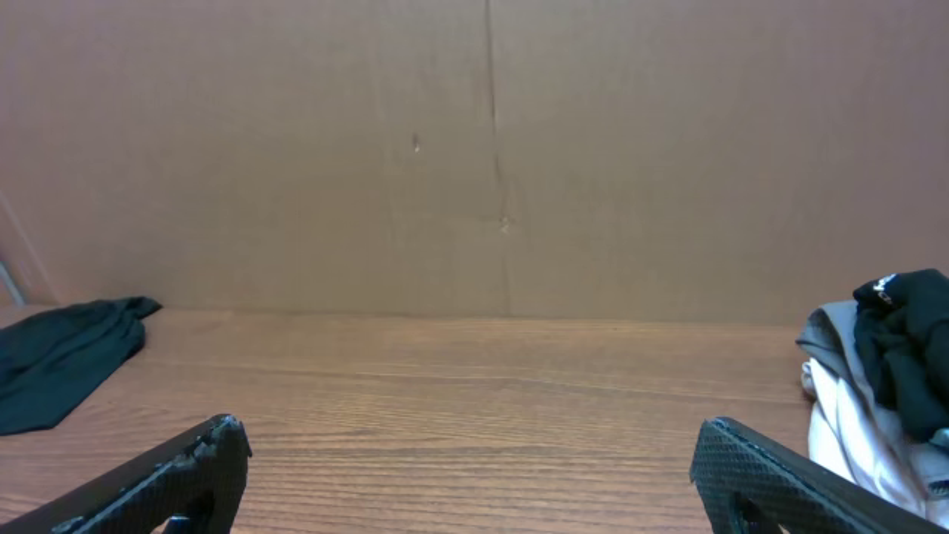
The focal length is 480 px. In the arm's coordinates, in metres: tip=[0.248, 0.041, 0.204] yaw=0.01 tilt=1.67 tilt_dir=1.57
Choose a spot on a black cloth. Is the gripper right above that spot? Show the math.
Black cloth: pixel (900, 331)
Spot straight below the gripper: below the image
Gap right in the image ≈ 0.288 m
Gap up in the image ≈ 0.219 m
Image right, in the arm's axes = (cos(yaw), sin(yaw)) = (cos(0.01), sin(0.01)) = (1.000, 0.010)
Image up, in the arm's axes = (-sin(yaw), cos(yaw)) = (-0.010, 1.000)
Move = gap right × image right + gap up × image up = 0.288 × (1.000, 0.010) + 0.219 × (-0.010, 1.000) = (0.286, 0.222) m
New position = tip + move = (0.248, 0.041) + (0.286, 0.222) = (0.534, 0.263) m
Distance to move = √(0.286² + 0.222²) = 0.362 m
Lined up (within 0.02 m)? 0.362 ≥ 0.02, so no
